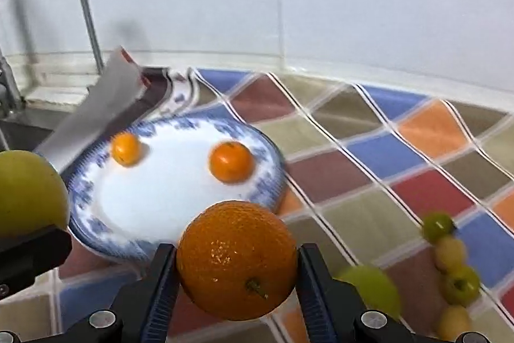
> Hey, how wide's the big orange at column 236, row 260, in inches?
Edge to edge, the big orange at column 236, row 260 spans 1.5 inches.
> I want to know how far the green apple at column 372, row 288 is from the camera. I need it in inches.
The distance from the camera to the green apple at column 372, row 288 is 7.3 inches.
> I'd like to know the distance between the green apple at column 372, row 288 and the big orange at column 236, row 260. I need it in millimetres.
Taking depth into account, the green apple at column 372, row 288 and the big orange at column 236, row 260 are 124 millimetres apart.
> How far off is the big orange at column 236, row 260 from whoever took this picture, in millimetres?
The big orange at column 236, row 260 lies at roughly 101 millimetres from the camera.
